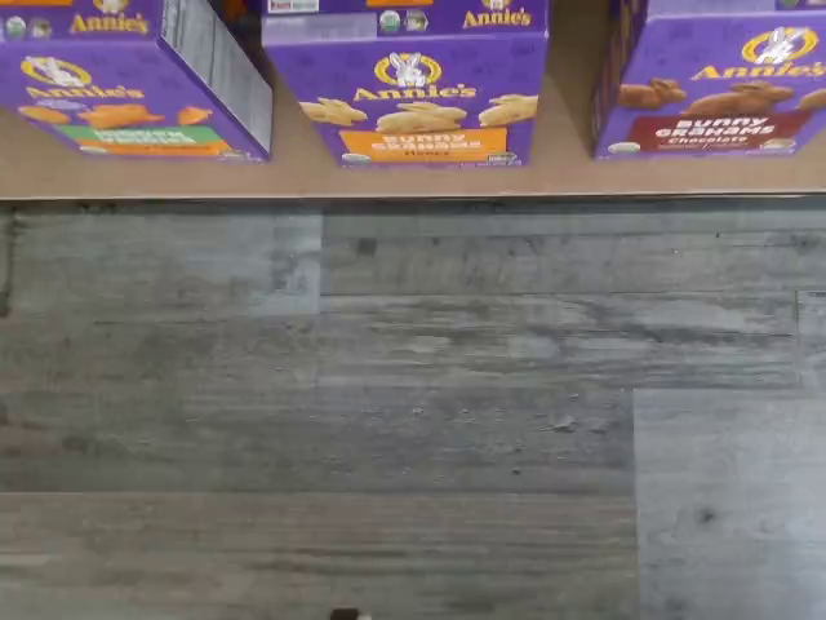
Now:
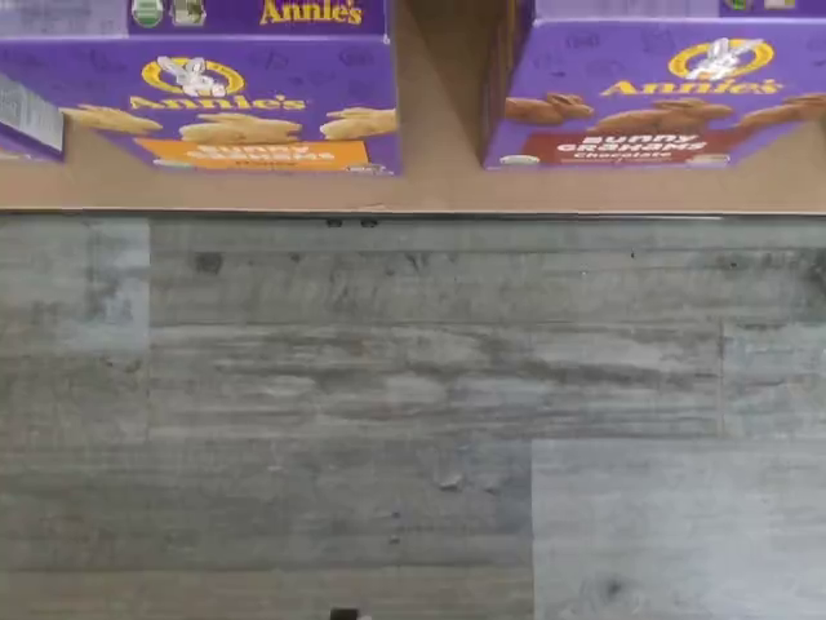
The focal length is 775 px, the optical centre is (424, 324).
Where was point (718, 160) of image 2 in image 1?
[785, 145]
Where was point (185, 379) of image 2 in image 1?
[347, 337]
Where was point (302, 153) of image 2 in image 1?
[458, 141]
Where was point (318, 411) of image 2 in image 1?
[452, 364]
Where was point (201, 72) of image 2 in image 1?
[415, 66]
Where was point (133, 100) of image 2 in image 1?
[358, 92]
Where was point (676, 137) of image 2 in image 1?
[750, 120]
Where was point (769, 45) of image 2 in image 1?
[814, 33]
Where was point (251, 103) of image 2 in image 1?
[438, 92]
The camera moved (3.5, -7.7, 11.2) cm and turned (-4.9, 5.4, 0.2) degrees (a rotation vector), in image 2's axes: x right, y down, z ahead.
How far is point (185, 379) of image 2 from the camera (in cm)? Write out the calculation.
In image 1: (347, 337)
Lens distortion: small
With the camera's turn undone = (347, 337) rotated by (4.9, -5.4, -0.2) degrees = (272, 271)
Disparity in y = 271 - 379 = -108 px
Pixels from centre = 271 - 324 = -53 px
Depth = (focal length × move down - pixels from centre × move ahead) / disparity = (775 × (-7.7) - (-53) × 11.2) / (-108) = (-5967.5 - (-593.6)) / (-108) = -5373.9 / (-108) = 49.8 cm
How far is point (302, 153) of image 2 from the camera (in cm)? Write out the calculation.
In image 1: (458, 141)
Lens distortion: small
With the camera's turn undone = (458, 141) rotated by (4.9, -5.4, -0.2) degrees = (384, 69)
Disparity in y = 69 - 153 = -84 px
Pixels from centre = 69 - 324 = -255 px
Depth = (focal length × move down - pixels from centre × move ahead) / disparity = (775 × (-7.7) - (-255) × 11.2) / (-84) = (-5967.5 - (-2856)) / (-84) = -3111.5 / (-84) = 37.0 cm
